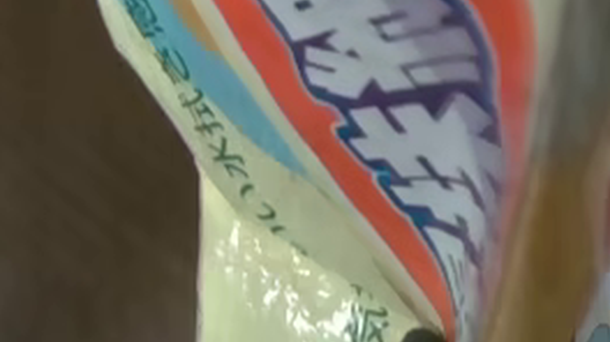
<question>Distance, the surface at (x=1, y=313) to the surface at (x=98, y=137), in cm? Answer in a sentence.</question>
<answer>The distance is about 6.6 centimetres.</answer>
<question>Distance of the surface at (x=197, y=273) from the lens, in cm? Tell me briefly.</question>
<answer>26.4 centimetres from the camera.</answer>
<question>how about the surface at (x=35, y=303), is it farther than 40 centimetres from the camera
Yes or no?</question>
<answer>No.</answer>
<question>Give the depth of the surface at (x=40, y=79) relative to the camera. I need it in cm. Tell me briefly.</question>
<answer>Depth: 30.4 centimetres.</answer>
